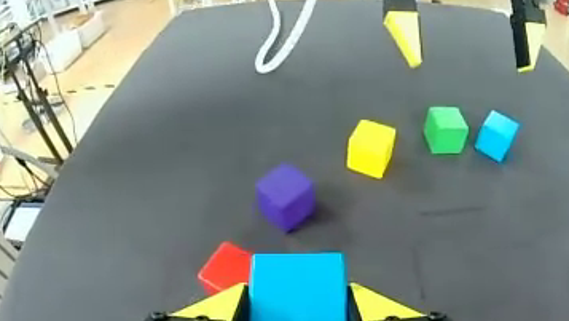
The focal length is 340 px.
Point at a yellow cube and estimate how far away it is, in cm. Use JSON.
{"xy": [372, 141], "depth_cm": 25.6}
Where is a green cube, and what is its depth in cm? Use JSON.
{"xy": [447, 130], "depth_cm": 26.8}
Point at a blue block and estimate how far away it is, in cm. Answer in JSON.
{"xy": [297, 289], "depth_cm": 9.7}
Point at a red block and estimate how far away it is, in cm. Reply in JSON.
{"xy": [227, 269], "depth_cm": 18.2}
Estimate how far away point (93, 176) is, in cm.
27.8
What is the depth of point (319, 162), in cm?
28.3
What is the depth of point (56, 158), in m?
1.34
